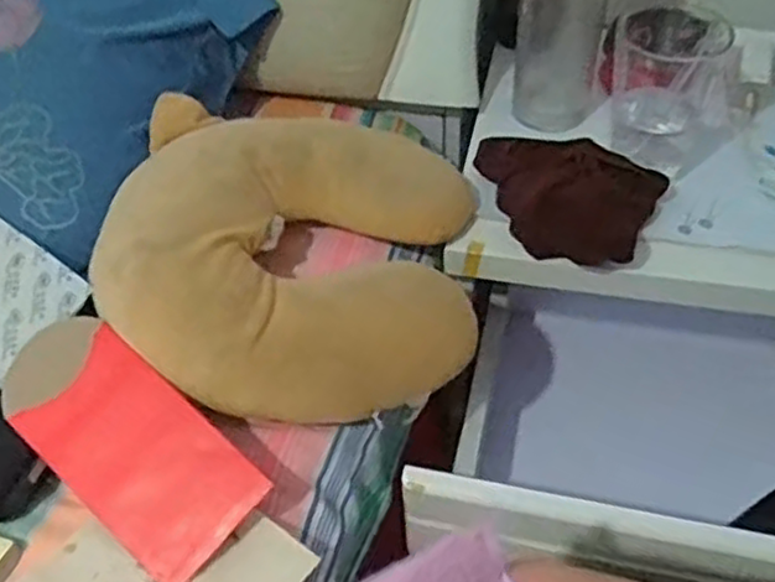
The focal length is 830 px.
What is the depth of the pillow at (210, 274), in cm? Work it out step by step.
Endpoints: (90, 286), (465, 289)
Real size ≈ 28.0 cm
Apparent size = √((465 − 90)² + (289 − 286)²) = 375 px
Distance = focal length × real size ÷ apparent size = 830 × 28.0 ÷ 375 = 62.0 cm
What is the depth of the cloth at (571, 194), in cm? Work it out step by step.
Endpoints: (484, 177), (667, 177)
Real size ≈ 14.4 cm
Apparent size = 667 − 484 = 183 px
Distance = focal length × real size ÷ apparent size = 830 × 14.4 ÷ 183 = 65.3 cm
